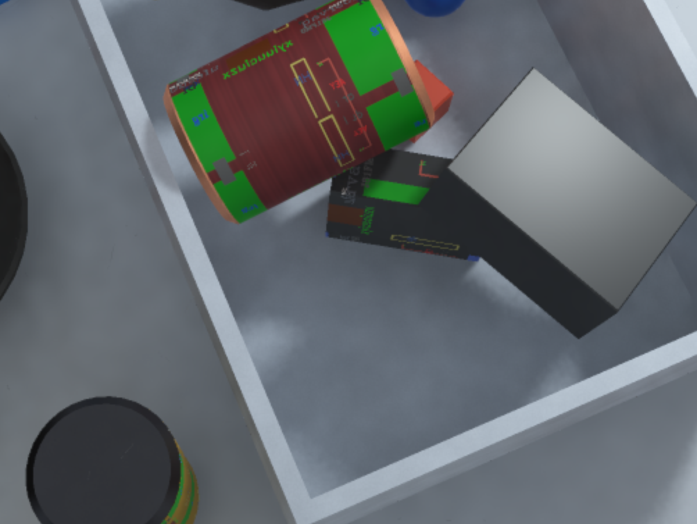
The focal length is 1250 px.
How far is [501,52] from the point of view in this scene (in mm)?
723

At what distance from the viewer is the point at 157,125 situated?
700mm

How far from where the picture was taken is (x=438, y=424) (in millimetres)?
661

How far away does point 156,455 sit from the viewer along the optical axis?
531 mm

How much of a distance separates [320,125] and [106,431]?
16.3 cm

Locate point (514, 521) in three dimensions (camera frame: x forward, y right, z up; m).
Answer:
(0.651, 0.087, -0.135)

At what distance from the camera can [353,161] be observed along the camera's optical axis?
582 mm

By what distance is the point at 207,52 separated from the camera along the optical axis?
2.343 feet

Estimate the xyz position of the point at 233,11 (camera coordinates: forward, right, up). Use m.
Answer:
(0.722, -0.066, 0.144)

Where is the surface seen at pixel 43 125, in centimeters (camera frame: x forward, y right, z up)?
(70.0, -17.1, 7.6)

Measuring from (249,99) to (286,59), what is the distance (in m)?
0.025

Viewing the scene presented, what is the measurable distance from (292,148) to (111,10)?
0.214 m

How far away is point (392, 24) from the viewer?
557 mm

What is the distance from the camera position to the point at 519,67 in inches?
28.37

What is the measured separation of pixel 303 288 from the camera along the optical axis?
26.69 inches

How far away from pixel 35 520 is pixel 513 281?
0.273 m
